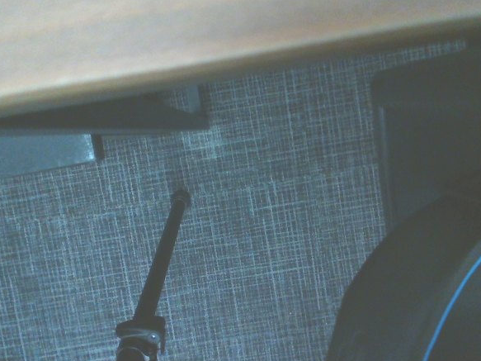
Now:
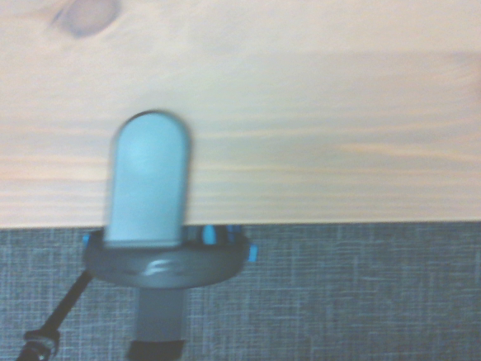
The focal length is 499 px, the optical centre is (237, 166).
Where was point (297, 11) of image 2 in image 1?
out of view
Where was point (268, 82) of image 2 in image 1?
out of view
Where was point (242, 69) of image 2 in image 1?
out of view
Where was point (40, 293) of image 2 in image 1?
[112, 266]
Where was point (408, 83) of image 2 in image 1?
out of view
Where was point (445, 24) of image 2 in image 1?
out of view
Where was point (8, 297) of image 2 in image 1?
[75, 276]
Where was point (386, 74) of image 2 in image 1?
out of view
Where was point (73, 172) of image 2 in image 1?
out of view
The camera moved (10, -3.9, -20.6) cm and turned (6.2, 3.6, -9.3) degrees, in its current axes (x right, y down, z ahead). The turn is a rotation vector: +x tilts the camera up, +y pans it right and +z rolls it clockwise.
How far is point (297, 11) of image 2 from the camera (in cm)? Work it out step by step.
In image 1: out of view, so can't triangulate
Depth by eye: about 27.3 cm
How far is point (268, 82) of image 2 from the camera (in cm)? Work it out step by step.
In image 1: out of view, so can't triangulate
Depth by eye: about 27.1 cm
